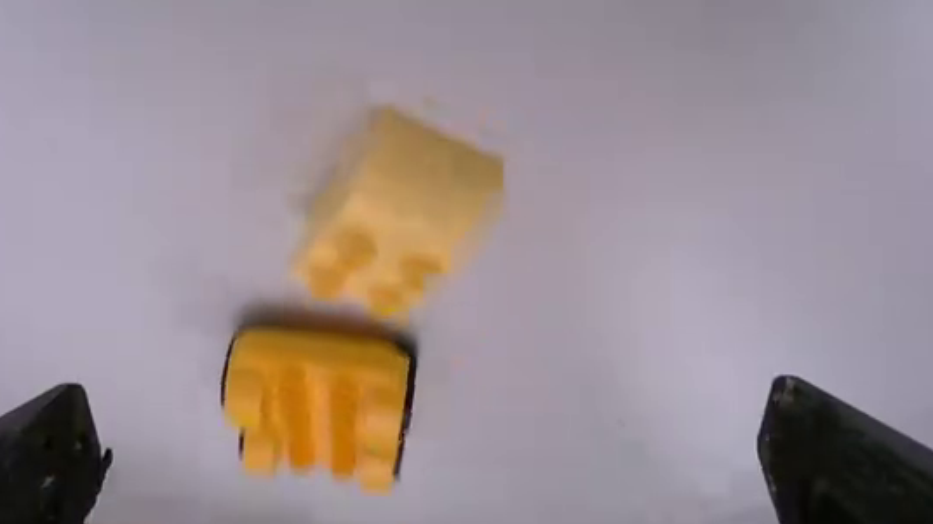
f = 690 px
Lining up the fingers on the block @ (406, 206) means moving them 0.5 centimetres to the left and 0.4 centimetres up.
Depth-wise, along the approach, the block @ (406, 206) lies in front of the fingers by 5.5 centimetres.
